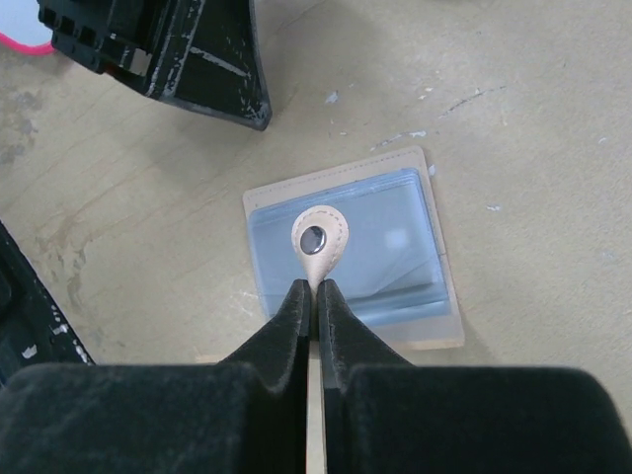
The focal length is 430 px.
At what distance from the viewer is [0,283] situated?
0.294m

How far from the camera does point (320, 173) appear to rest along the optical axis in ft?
0.800

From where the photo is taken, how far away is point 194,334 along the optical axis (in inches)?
10.13

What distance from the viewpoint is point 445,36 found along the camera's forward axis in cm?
23.1

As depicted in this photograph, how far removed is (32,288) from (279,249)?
187 mm

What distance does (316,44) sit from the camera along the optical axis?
25.4cm

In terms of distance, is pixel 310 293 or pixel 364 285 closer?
pixel 310 293

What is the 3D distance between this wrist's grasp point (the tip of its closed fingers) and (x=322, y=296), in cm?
2.6

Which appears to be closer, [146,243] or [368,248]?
[368,248]

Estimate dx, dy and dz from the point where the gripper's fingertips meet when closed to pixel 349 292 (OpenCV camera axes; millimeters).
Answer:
(18, 12, 81)

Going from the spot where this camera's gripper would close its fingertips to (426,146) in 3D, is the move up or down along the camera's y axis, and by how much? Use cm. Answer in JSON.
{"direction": "up", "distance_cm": 6.6}

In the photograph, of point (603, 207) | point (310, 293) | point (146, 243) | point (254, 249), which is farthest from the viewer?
point (146, 243)

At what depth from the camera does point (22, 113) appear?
32.2 centimetres

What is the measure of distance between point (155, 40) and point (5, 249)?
0.233 meters

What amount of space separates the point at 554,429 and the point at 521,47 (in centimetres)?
23.5

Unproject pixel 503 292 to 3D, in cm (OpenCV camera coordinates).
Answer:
(9.1, 2.7, 20.8)

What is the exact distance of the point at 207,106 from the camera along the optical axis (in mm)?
196

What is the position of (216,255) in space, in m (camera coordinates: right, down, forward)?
(-0.060, 0.011, 0.258)

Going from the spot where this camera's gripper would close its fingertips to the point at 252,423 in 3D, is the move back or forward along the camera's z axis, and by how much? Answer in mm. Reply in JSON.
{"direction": "back", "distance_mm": 113}

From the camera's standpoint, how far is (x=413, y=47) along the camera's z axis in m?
0.236

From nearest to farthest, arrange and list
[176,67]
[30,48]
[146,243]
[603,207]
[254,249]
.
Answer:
[176,67]
[603,207]
[254,249]
[146,243]
[30,48]

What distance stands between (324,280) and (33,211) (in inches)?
10.60

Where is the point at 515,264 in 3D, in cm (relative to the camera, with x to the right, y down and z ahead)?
(9.7, 1.3, 20.7)

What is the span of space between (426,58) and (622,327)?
0.539ft

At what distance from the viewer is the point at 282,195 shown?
0.249m

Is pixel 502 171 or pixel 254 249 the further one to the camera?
pixel 254 249

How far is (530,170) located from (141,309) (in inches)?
9.37
